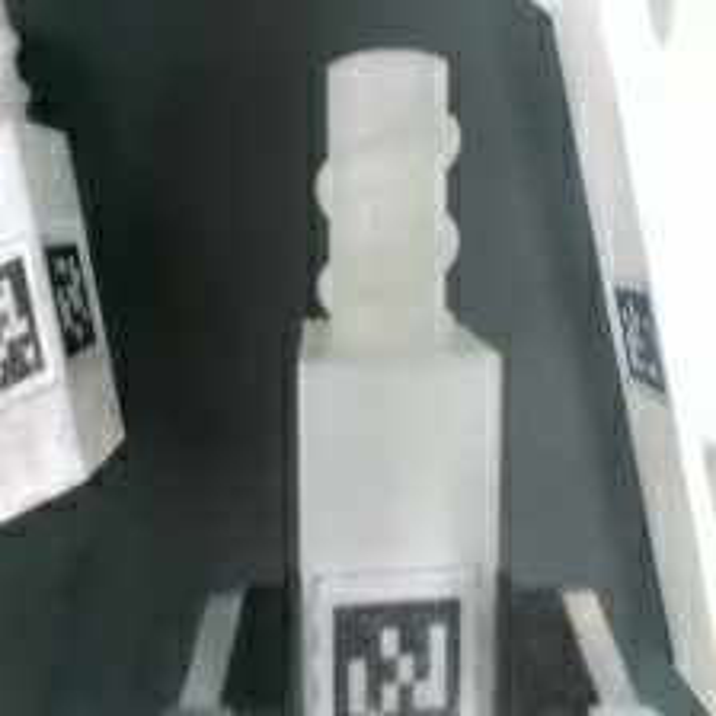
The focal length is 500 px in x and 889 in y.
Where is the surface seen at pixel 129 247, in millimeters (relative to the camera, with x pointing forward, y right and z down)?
(178, -82, -21)

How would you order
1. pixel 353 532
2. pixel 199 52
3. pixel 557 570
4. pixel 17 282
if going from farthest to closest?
pixel 557 570
pixel 199 52
pixel 17 282
pixel 353 532

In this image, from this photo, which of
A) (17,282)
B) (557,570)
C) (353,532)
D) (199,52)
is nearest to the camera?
(353,532)

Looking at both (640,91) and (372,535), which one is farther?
(640,91)

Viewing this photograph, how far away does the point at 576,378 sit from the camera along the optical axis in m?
0.190

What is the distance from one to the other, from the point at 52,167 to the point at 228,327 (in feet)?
0.202

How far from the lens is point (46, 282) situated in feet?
0.493

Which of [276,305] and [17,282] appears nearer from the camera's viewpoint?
[17,282]

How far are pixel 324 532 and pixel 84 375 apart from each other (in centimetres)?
12.1

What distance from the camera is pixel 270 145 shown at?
17.8cm

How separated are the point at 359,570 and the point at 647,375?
13.7 centimetres

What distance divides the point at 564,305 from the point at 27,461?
181mm

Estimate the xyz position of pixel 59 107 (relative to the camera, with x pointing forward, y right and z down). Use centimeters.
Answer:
(17.3, -10.4, -4.7)

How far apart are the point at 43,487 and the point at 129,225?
0.056 m

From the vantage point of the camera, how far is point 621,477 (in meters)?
0.194

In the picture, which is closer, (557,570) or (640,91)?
(640,91)

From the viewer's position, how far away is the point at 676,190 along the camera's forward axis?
182mm

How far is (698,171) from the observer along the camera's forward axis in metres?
0.182

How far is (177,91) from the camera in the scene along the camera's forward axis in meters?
0.175

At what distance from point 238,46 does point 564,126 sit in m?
0.116

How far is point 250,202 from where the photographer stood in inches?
7.05

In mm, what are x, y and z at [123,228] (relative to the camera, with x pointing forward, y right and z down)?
(178, -84, -24)

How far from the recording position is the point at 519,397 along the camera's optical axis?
0.189m
